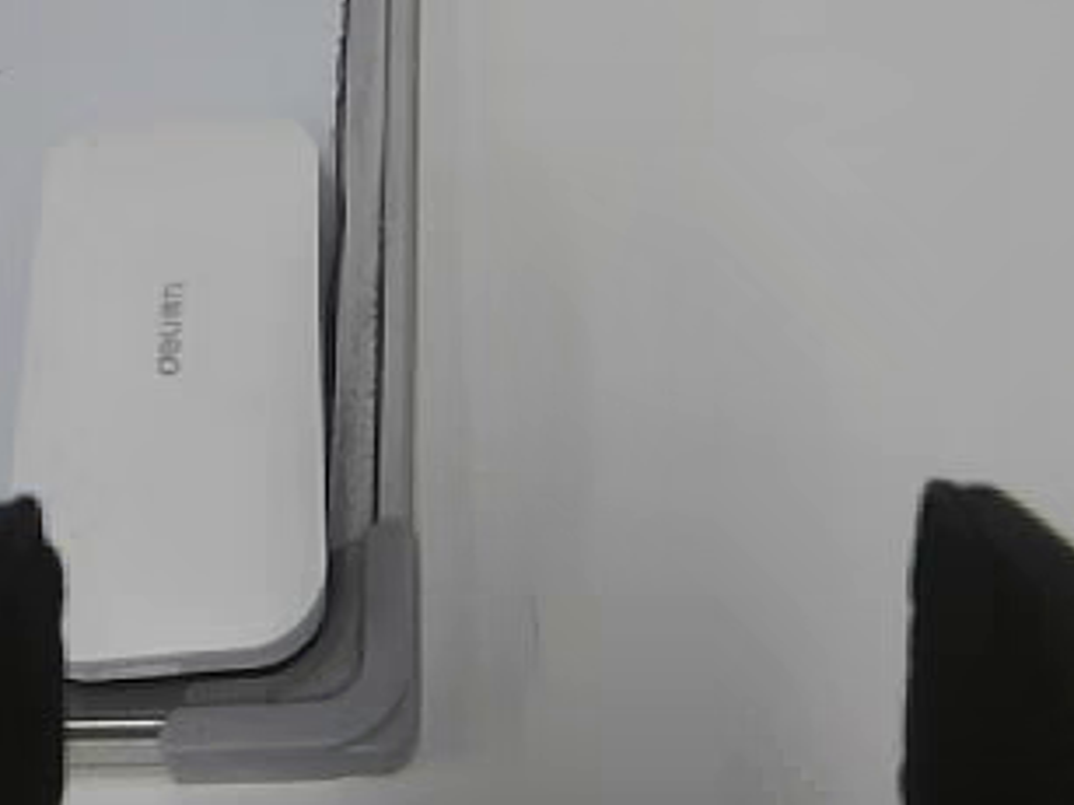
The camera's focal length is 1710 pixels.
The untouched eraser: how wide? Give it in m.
Roughly 0.065 m
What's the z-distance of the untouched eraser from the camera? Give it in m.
Roughly 0.353 m
